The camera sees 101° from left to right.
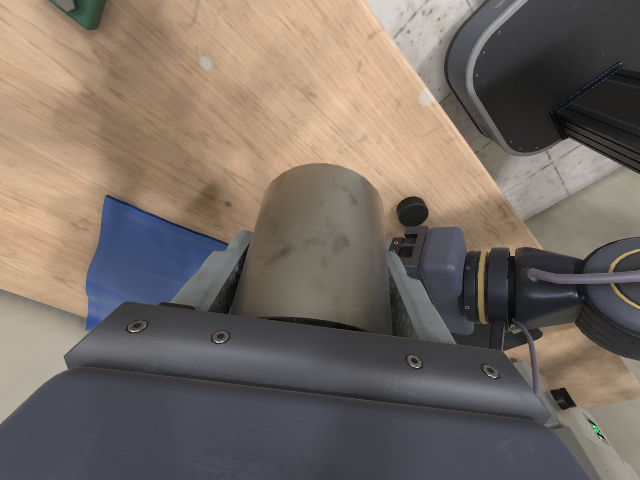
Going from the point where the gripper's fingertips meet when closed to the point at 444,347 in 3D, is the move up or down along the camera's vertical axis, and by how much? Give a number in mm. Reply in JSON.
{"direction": "down", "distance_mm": 21}

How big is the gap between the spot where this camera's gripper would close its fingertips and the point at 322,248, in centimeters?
5.6

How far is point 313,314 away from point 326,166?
0.258ft

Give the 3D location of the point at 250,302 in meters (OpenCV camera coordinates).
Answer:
(-0.027, 0.024, 0.101)

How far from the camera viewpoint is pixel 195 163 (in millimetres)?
280

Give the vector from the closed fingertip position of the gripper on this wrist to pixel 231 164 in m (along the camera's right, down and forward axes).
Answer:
(-0.092, -0.090, 0.118)

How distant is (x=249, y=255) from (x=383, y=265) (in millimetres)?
63

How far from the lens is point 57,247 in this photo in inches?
14.20

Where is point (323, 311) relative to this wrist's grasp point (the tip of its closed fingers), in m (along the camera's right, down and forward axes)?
(0.003, 0.016, -0.071)

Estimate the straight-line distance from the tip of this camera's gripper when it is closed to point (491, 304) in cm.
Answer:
14.2

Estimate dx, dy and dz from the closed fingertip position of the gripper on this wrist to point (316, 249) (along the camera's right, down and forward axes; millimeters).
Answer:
(0, -6, -56)

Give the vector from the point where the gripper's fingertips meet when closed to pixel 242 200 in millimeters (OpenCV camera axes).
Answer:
(-89, -56, 147)

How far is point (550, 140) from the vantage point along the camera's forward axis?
891mm

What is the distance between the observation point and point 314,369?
6.3cm

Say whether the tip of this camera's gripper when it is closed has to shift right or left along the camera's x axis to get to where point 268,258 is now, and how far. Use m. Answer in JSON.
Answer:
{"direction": "left", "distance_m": 0.020}

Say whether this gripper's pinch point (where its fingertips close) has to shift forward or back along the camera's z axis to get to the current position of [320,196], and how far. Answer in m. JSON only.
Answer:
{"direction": "back", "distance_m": 0.039}

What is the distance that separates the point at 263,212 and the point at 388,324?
8.0 centimetres

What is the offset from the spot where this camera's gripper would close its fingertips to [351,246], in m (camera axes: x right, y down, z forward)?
(0.015, -0.007, -0.051)

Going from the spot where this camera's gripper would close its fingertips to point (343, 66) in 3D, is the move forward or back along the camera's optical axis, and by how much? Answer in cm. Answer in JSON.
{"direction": "forward", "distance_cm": 6.0}

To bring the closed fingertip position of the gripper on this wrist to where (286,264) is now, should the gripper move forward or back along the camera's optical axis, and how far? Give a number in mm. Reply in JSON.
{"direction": "back", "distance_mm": 59}
